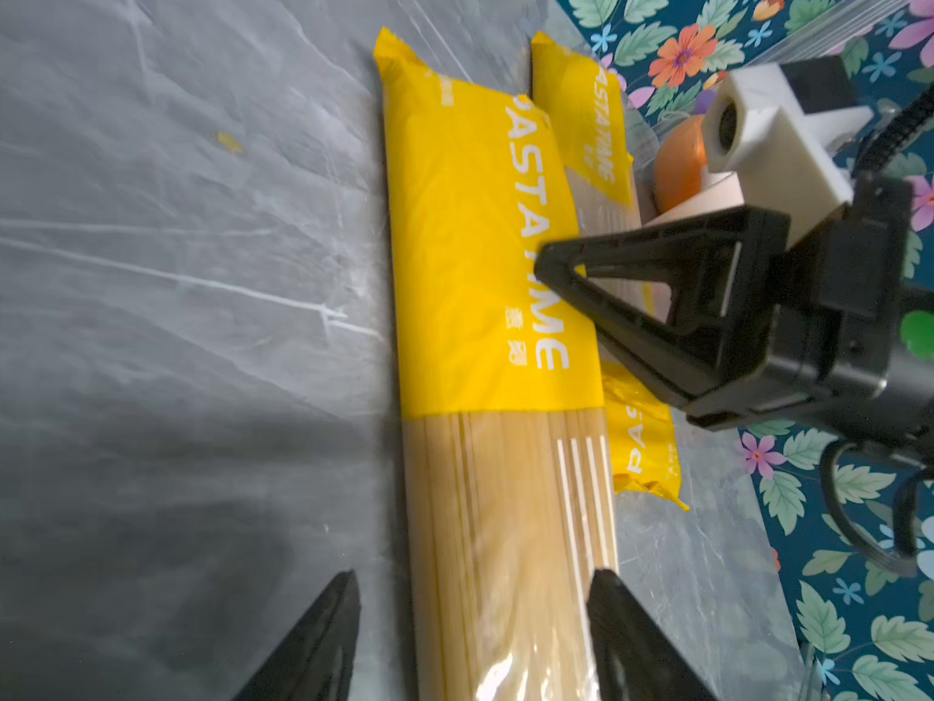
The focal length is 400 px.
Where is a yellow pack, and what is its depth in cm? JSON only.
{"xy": [496, 345], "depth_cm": 14.7}
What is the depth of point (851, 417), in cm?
13.6
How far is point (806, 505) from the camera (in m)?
0.540
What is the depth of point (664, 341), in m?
0.146
